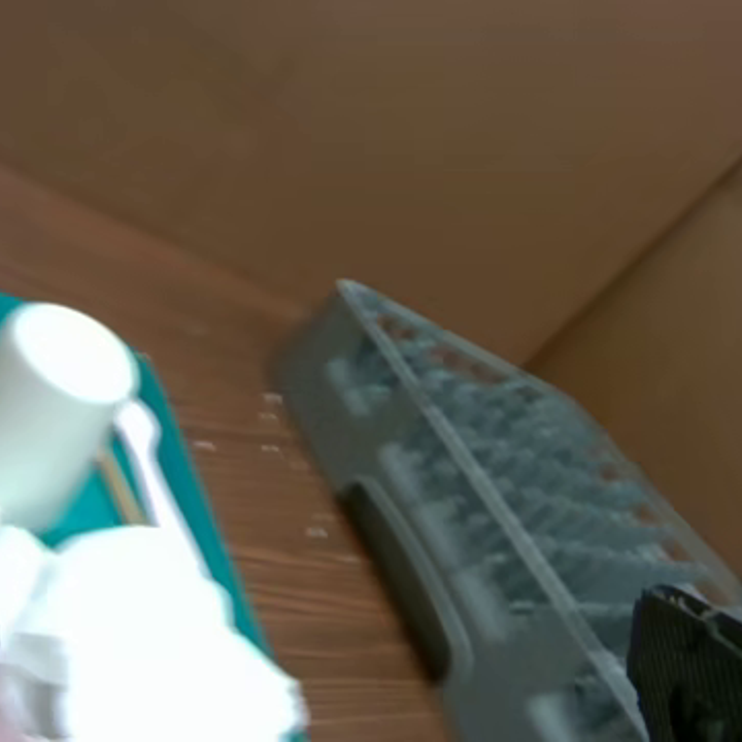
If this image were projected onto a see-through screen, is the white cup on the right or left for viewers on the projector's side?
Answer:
left
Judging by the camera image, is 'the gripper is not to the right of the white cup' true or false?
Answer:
false
